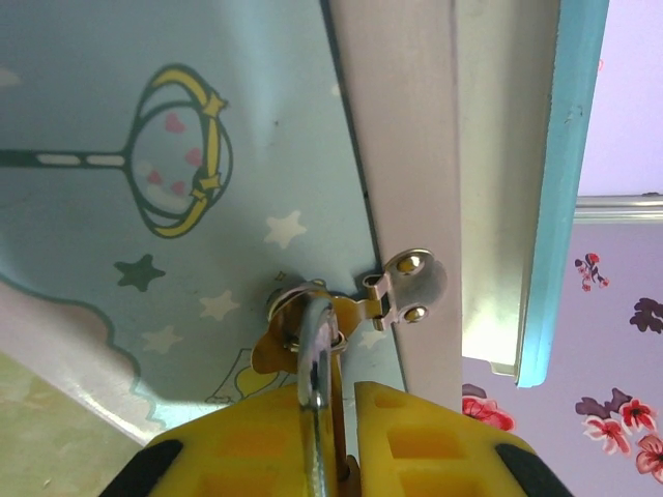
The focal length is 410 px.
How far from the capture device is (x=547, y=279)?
0.234 metres

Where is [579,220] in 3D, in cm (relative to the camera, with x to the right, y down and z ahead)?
(43.5, -4.9, 70.8)

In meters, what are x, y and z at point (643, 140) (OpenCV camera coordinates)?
(0.448, -0.155, 0.578)

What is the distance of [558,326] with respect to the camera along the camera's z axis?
0.641 meters

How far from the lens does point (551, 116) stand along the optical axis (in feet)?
0.599

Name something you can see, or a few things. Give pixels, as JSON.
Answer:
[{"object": "tin", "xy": [154, 207]}]

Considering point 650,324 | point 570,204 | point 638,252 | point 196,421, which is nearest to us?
point 196,421

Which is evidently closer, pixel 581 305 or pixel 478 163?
pixel 478 163

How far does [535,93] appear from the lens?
18.3 centimetres

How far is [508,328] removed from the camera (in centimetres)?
27.2

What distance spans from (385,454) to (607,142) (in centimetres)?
69.0

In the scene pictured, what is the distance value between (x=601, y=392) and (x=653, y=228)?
297mm

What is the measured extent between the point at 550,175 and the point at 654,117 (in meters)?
0.497

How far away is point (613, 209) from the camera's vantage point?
0.680 metres

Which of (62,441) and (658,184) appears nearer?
(62,441)

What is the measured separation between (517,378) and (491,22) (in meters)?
0.236

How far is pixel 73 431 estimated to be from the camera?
143 mm

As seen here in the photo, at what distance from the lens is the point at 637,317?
0.617 meters
